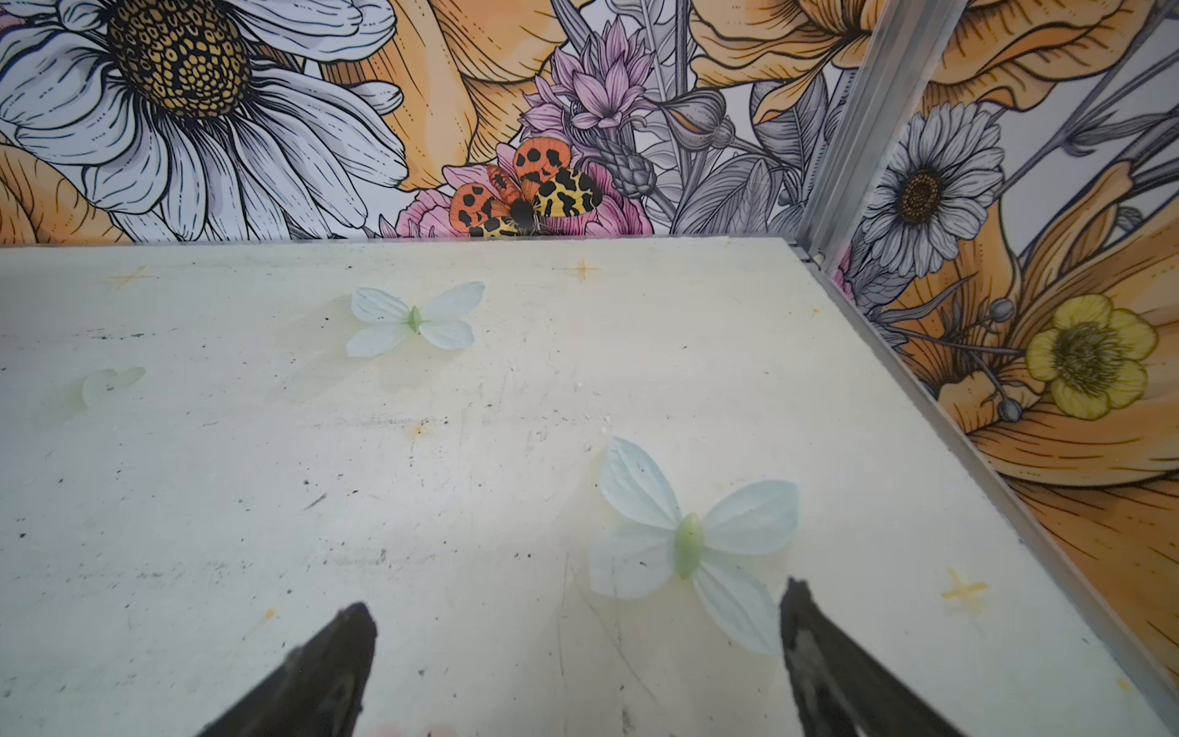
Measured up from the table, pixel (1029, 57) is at 145 mm.
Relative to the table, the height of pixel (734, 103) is 95 mm.
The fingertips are 90 mm off the table.
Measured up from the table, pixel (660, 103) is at 95 mm.
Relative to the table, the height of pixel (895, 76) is 120 mm.
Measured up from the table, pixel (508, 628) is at 0 mm.
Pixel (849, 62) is 123 mm above the table.
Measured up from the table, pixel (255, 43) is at 134 mm.
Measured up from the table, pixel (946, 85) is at 122 mm.
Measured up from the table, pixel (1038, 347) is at 28 mm.
